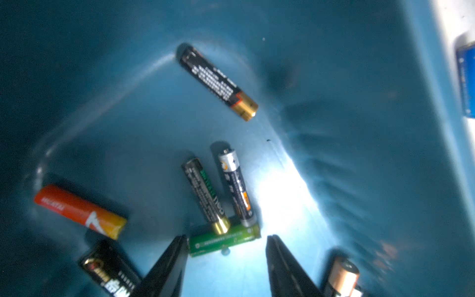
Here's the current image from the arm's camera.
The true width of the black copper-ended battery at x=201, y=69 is 10 mm.
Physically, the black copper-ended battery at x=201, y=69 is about 44 mm in length.
